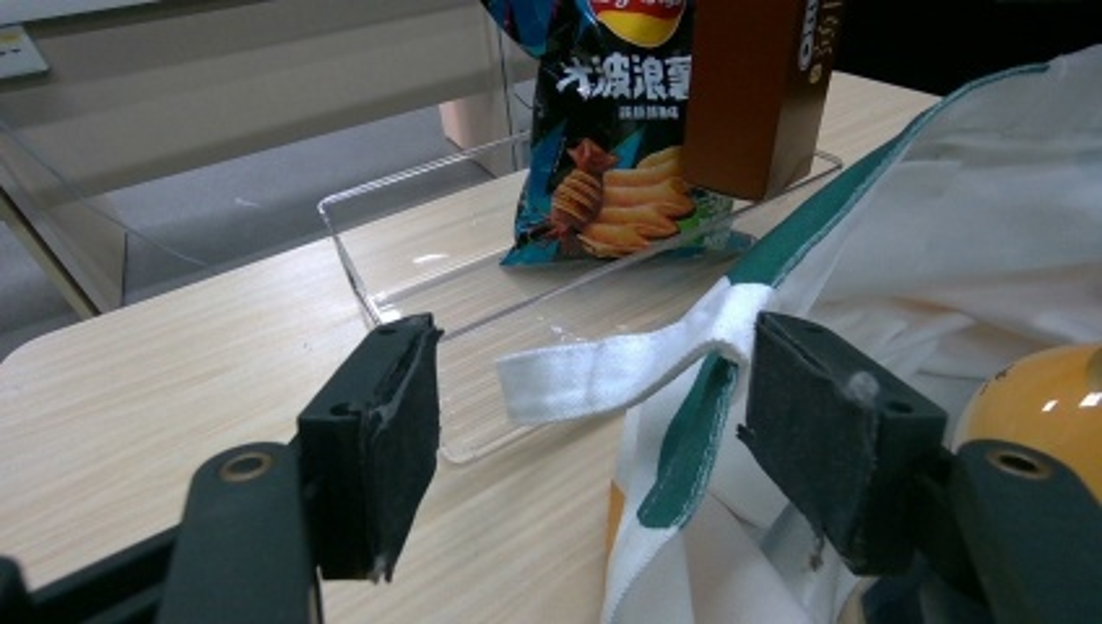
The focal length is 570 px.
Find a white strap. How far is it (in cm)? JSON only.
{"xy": [583, 380], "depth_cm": 17.2}
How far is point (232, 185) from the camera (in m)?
1.97
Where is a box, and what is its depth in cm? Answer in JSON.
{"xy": [762, 40], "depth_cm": 25.7}
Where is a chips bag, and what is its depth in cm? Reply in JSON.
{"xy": [609, 201], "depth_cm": 32.8}
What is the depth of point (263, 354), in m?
0.34
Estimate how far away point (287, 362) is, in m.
0.34
